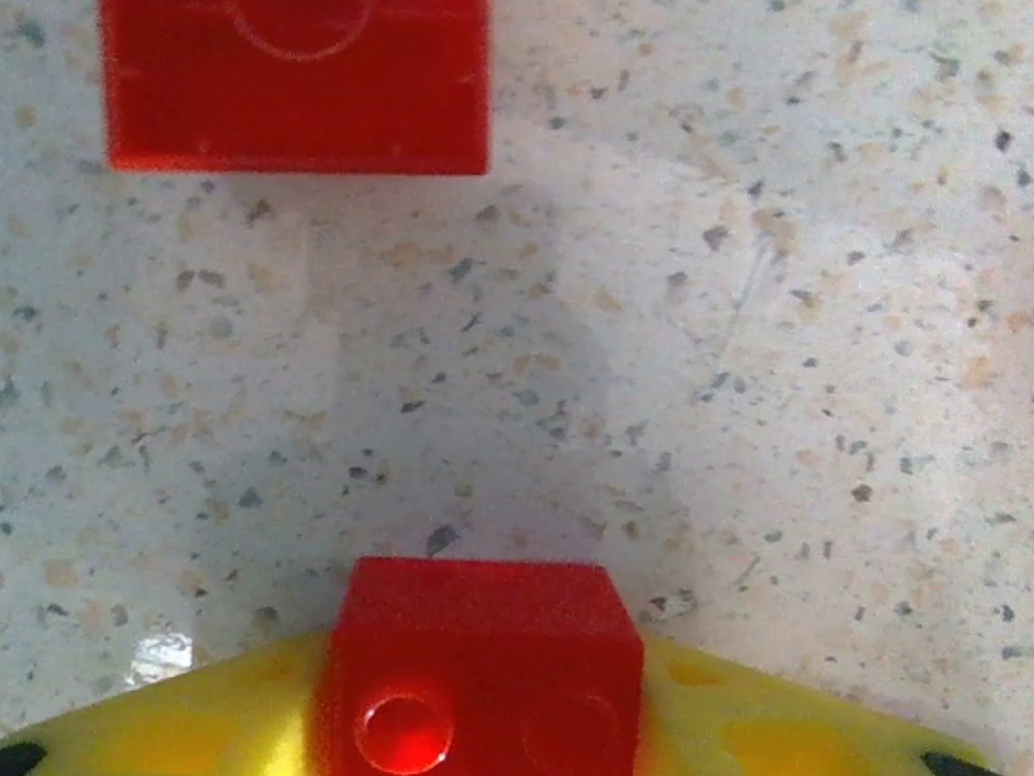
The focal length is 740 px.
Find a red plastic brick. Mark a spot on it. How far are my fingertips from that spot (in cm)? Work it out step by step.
Where the fingertips would meet: pixel (479, 674), depth ≈ 9.3 cm
Red plastic brick: pixel (268, 59), depth ≈ 6.1 cm
Forward = object depth - fingertip depth = 6.1 - 9.3 = -3.2 cm
Right of the fingertips ≈ -1.8 cm
Down from the fingertips ≈ -6.3 cm
Total distance = √(forward² + right² + down²) = √((-3.2)² + (-1.8)² + (-6.3)²) = 7.3 cm
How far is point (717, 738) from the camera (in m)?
0.066
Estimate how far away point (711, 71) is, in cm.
8.4
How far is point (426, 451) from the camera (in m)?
0.090
